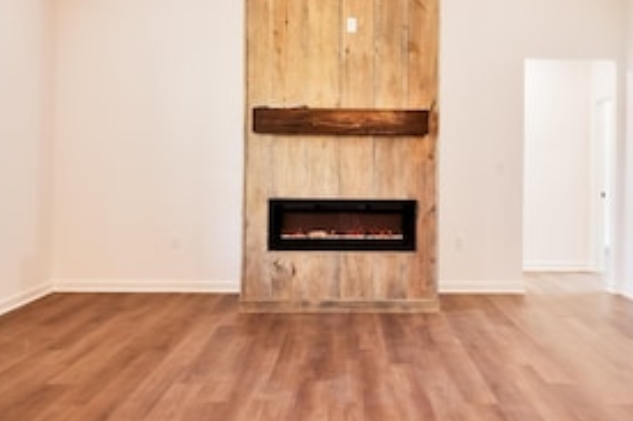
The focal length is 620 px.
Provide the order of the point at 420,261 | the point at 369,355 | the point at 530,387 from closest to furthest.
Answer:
the point at 530,387 → the point at 369,355 → the point at 420,261

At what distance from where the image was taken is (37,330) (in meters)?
4.51

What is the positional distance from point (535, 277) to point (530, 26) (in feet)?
8.69

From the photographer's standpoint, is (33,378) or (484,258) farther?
(484,258)

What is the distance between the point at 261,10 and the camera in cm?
491

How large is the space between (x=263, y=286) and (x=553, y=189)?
12.5 ft

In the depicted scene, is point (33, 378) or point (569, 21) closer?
point (33, 378)

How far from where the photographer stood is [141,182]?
5854 mm

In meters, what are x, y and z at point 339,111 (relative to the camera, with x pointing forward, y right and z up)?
(4.88, 0.19, 0.81)

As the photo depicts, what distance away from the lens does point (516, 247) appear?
5840 mm

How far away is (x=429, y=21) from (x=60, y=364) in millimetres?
3607

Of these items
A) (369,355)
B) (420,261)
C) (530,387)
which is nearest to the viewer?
(530,387)

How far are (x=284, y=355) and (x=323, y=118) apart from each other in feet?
6.27

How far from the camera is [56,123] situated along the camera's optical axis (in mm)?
5837

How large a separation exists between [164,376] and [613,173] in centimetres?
462

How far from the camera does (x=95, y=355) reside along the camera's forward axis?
3.92 m

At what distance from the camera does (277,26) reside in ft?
16.1

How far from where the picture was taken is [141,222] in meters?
5.88

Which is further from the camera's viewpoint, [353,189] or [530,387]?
[353,189]

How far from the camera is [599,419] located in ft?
9.54

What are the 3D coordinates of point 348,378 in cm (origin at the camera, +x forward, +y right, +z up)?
(351, 19, -92)

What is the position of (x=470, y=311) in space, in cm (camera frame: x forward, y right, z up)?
(510, 127, -81)

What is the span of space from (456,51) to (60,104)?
377 cm
